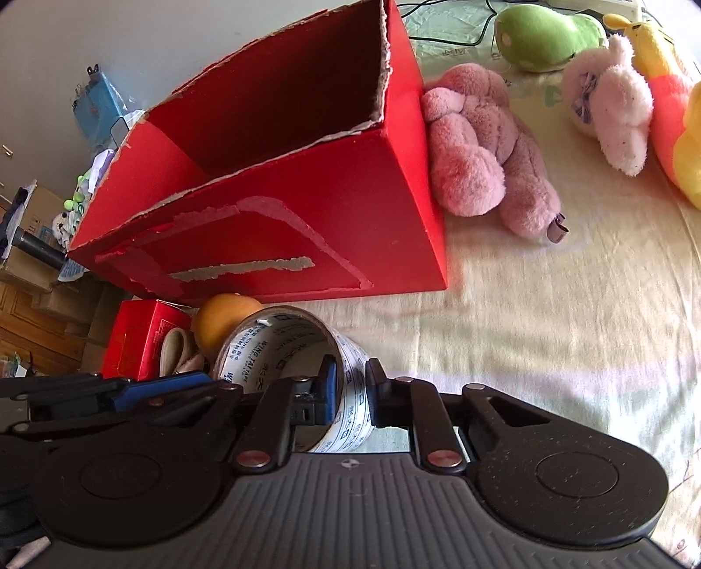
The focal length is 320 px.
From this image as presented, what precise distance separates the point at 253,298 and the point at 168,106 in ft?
0.765

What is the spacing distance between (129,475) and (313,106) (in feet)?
1.005

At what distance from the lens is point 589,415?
0.418ft

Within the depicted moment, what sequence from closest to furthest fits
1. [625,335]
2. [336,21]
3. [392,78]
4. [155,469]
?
[155,469] < [392,78] < [625,335] < [336,21]

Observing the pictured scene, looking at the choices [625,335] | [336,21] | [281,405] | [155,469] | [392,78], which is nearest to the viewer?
[155,469]

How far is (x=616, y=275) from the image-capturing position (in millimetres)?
149

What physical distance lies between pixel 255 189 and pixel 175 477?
10.7 cm

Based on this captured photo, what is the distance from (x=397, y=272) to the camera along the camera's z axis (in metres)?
0.180

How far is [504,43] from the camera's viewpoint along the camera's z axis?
0.216m

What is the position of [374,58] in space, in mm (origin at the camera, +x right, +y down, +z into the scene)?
(19, -183, 220)

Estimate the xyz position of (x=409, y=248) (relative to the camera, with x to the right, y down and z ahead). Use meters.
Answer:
(0.028, -0.016, 0.156)

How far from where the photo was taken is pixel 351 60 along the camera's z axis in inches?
8.85

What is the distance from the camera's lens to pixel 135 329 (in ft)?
0.839

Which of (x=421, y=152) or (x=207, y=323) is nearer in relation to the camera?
(x=421, y=152)

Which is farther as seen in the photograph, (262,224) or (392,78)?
(262,224)

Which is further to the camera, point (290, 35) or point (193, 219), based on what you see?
point (290, 35)

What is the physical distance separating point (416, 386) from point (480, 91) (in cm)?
20.2

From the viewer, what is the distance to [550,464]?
4.8cm

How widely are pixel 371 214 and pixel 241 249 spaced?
0.077 meters

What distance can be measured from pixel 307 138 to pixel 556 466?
1.094ft

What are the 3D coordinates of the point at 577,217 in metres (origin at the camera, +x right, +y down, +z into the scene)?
(0.148, -0.043, 0.173)

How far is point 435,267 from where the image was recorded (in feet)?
0.558

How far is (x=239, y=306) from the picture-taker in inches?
8.07
